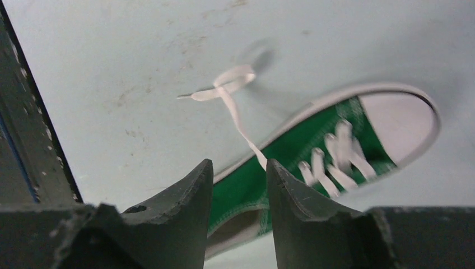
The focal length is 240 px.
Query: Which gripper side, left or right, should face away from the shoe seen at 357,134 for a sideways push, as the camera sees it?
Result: left
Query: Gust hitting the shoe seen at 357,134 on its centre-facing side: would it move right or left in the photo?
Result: right
